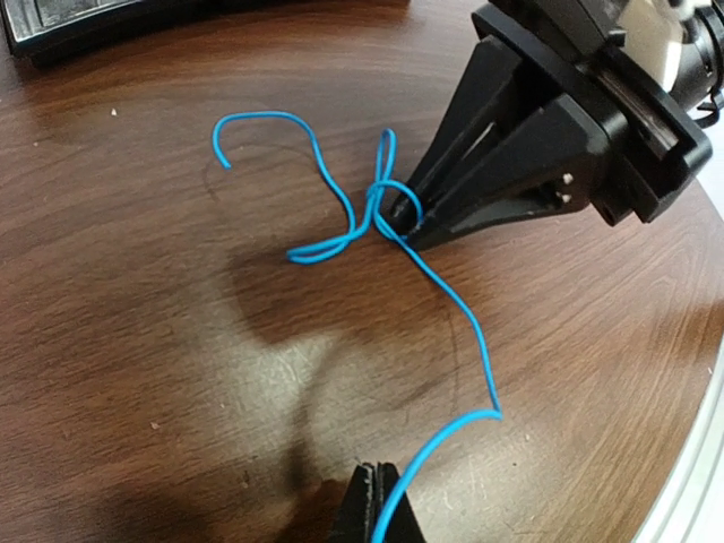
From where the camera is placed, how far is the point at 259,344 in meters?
0.12

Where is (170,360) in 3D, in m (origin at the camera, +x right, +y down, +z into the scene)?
(-0.061, 0.023, 0.102)

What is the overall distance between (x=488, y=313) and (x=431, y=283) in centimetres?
2.8

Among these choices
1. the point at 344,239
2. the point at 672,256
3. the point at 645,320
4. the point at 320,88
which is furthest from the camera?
the point at 672,256

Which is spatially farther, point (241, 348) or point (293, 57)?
point (293, 57)

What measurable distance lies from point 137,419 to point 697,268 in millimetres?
443

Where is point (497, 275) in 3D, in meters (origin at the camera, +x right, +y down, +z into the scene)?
(0.057, -0.003, 0.166)

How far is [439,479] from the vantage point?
115 mm

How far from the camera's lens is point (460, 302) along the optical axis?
15.0 centimetres

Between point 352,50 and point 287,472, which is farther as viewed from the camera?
point 352,50

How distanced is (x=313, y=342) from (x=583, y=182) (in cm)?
10.8

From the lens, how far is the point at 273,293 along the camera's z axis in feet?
0.41

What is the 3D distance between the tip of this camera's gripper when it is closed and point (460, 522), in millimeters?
44

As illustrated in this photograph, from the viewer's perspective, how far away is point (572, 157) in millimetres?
98

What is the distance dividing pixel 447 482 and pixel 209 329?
93 millimetres

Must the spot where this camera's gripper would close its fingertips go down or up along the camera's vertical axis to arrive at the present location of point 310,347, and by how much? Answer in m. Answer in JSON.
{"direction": "up", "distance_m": 0.032}

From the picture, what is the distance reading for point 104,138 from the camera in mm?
124

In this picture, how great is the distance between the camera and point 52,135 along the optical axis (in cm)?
11.5

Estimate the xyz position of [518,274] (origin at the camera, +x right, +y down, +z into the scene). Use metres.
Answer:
(0.070, -0.004, 0.172)

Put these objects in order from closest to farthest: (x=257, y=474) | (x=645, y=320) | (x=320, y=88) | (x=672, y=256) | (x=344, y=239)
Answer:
(x=257, y=474) → (x=344, y=239) → (x=320, y=88) → (x=645, y=320) → (x=672, y=256)

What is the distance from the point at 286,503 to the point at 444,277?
0.339 feet

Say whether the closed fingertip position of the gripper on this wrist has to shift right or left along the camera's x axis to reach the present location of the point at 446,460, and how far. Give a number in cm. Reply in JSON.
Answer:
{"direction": "right", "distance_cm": 2.4}

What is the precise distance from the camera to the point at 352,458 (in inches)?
4.31

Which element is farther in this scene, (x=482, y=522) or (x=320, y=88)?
(x=320, y=88)

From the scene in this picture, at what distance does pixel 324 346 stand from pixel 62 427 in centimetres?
8.8

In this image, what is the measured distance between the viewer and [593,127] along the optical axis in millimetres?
92

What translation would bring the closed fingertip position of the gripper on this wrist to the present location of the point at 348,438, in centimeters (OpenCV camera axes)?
(-0.8, -0.4, 1.9)
